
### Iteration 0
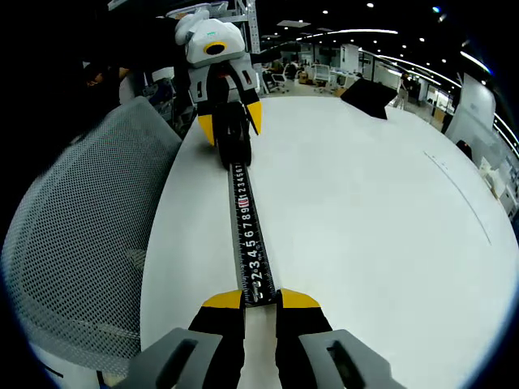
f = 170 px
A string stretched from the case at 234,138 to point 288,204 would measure 4.5 inches.

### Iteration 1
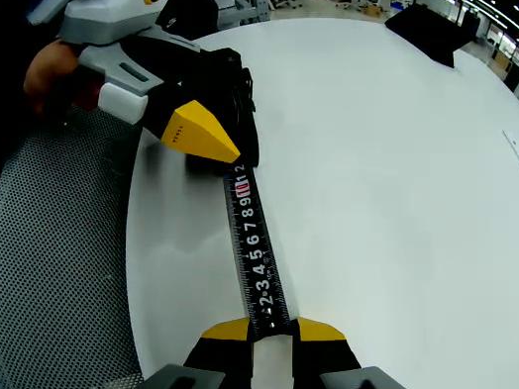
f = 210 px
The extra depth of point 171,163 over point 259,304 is 3.5 inches.
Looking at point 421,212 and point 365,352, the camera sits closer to point 365,352.
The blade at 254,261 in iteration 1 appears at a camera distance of 4.6 inches.
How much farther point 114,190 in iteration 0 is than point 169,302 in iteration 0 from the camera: 2.0 inches.

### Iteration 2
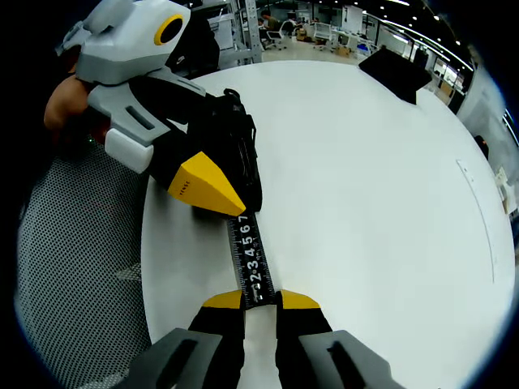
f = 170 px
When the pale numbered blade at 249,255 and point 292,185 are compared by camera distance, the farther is point 292,185.

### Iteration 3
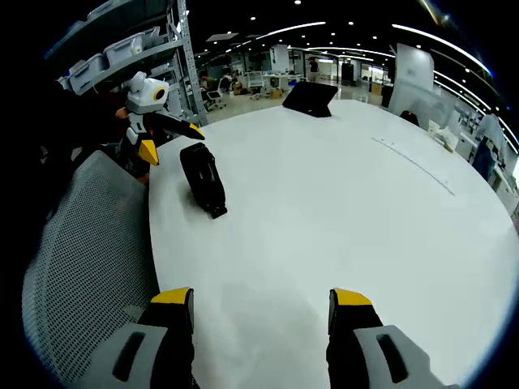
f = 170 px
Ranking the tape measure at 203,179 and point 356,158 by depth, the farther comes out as point 356,158.
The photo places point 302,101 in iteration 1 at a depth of 8.1 inches.
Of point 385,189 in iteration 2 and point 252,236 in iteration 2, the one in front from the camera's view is point 252,236 in iteration 2.
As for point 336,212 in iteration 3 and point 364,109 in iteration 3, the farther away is point 364,109 in iteration 3.
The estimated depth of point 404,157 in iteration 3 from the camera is 12.8 inches.
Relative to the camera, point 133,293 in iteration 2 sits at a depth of 5.3 inches.
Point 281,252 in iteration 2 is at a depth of 5.4 inches.
